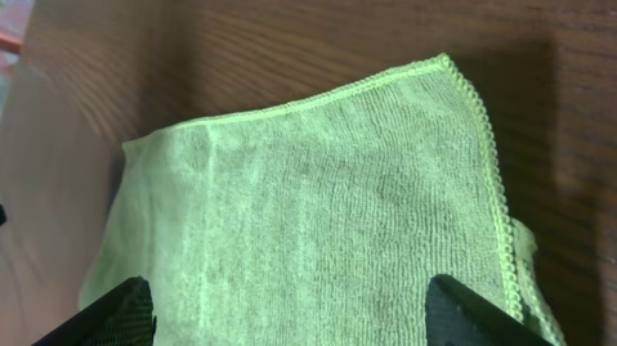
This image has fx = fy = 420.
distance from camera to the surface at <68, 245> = 41 cm
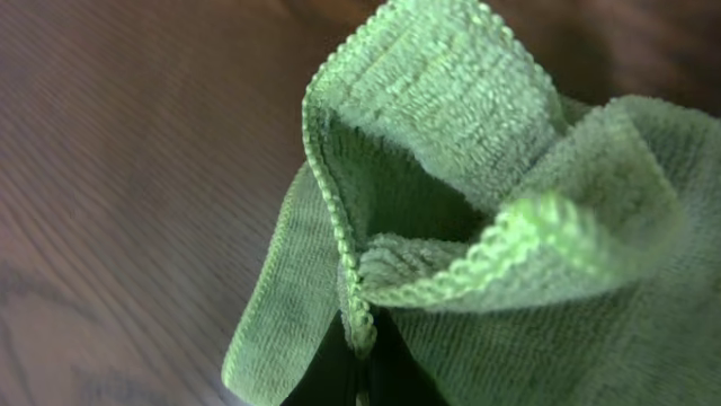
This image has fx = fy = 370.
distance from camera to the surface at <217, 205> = 17 cm
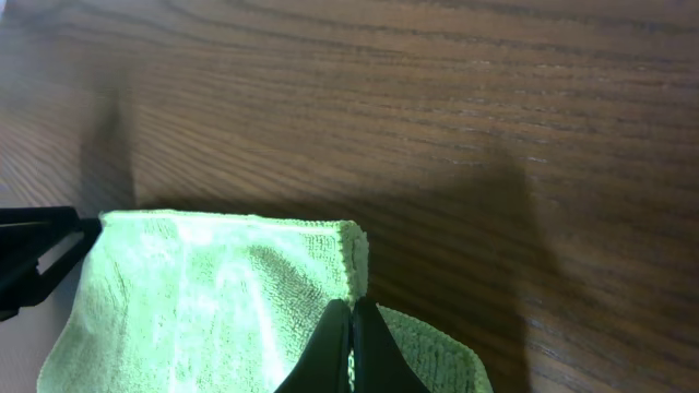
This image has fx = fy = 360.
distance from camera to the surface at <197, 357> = 19 cm
